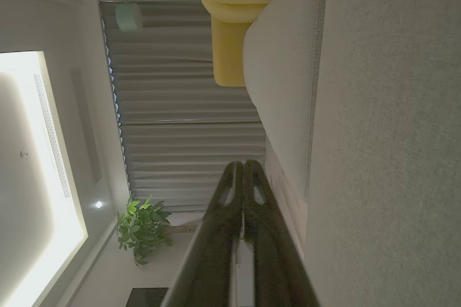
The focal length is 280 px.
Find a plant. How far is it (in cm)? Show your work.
Location: (142, 223)
Endpoints: (117, 234), (167, 230)
Apparent size = √((167 - 117)² + (234 - 230)²) = 50 px
True size ≈ 60.5 cm
Depth = focal length · true size / apparent size = 280 · 60.5 / 50 = 338.8 cm
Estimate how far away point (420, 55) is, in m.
0.174
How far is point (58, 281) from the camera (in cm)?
289.9
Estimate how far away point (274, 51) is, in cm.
80.7
